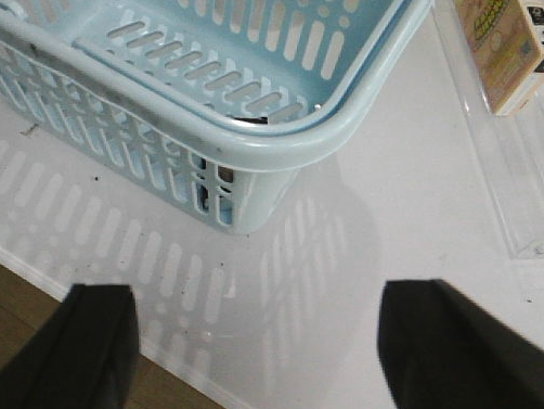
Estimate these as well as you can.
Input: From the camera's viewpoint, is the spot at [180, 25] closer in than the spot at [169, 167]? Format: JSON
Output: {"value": false}
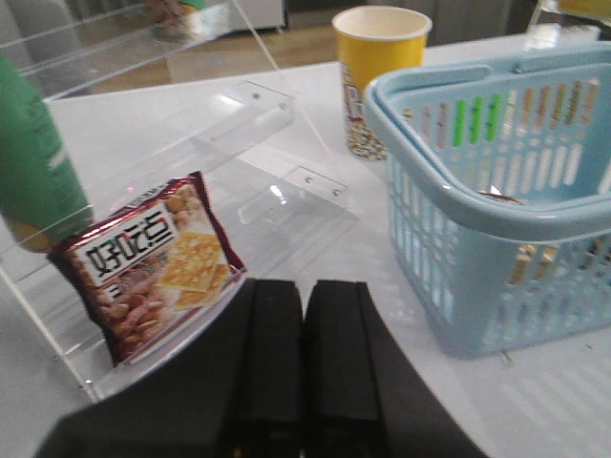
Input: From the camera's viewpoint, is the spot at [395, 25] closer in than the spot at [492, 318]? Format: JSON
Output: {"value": false}
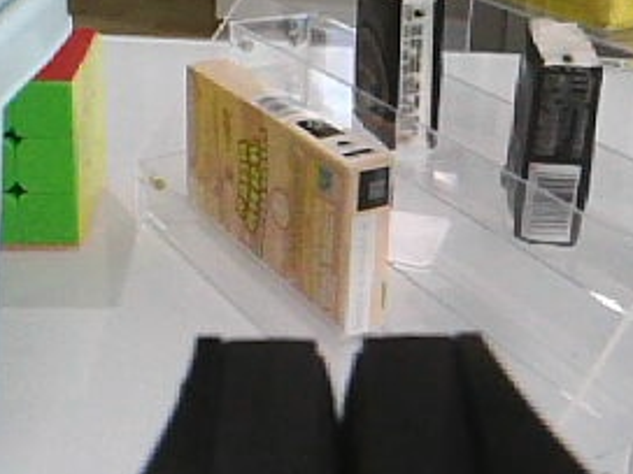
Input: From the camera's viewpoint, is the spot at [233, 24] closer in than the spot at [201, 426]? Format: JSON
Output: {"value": false}
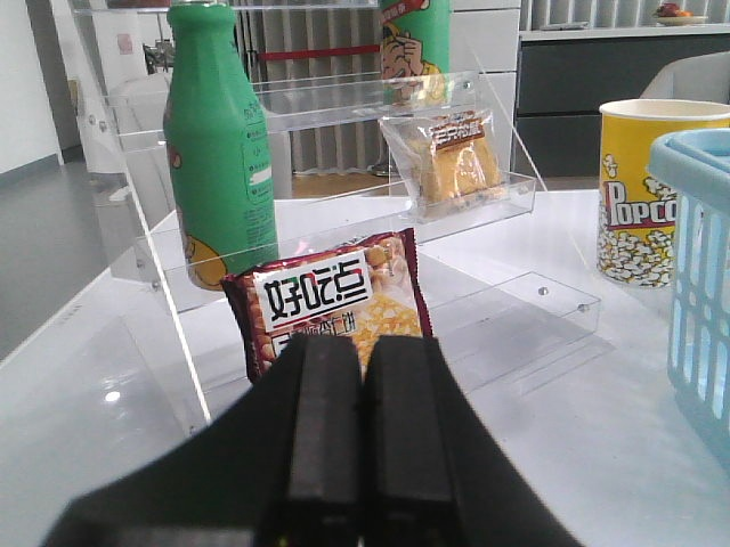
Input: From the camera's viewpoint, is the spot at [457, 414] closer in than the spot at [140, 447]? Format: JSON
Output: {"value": true}
